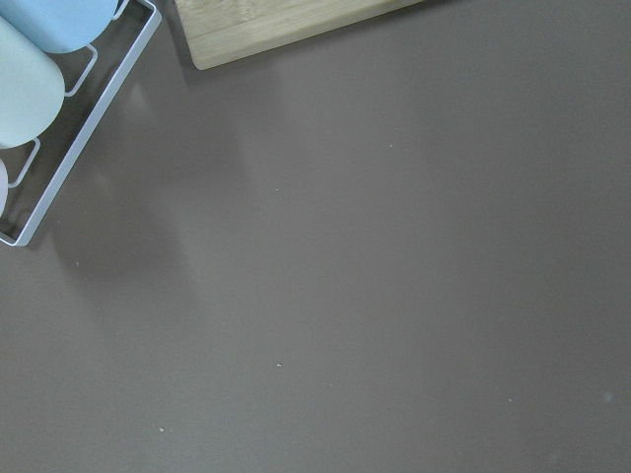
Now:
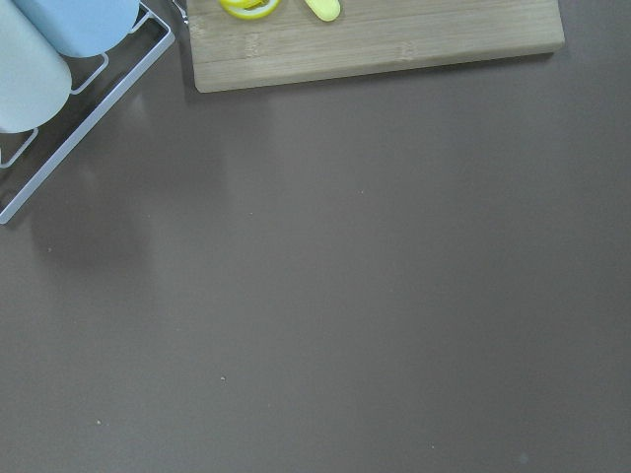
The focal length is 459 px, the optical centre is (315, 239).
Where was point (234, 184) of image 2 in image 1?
[253, 162]
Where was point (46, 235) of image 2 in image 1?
[71, 249]
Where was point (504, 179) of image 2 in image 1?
[542, 105]
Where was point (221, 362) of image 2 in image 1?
[274, 349]
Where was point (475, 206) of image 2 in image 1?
[516, 139]
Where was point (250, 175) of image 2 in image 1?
[269, 149]
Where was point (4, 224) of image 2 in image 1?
[25, 246]
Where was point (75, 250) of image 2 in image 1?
[103, 260]
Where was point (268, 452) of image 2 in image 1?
[339, 432]
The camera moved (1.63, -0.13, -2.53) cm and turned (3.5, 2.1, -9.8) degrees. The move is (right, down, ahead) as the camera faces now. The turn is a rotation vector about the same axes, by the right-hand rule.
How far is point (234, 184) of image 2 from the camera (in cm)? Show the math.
Match in image 1: (253, 162)
Lens distortion: small
Without the rotation = (253, 162) rotated by (-3.5, -2.1, 9.8) degrees = (248, 179)
Shift in x = 248 − 234 = 14 px
Pixels from centre = 248 − 315 = -67 px
Depth = (focal length × move right − pixels from centre × move ahead) / shift = (459 × 1.63 − (-67) × (-2.53)) / 14 = (748.17 − 169.51) / 14 = 578.66 / 14 = 41.3 cm
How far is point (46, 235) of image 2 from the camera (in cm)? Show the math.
Match in image 1: (71, 249)
Lens distortion: small
Without the rotation = (71, 249) rotated by (-3.5, -2.1, 9.8) degrees = (48, 233)
Shift in x = 48 − 46 = 2 px, too small to triangulate
Depth by eye ≈ 39.8 cm
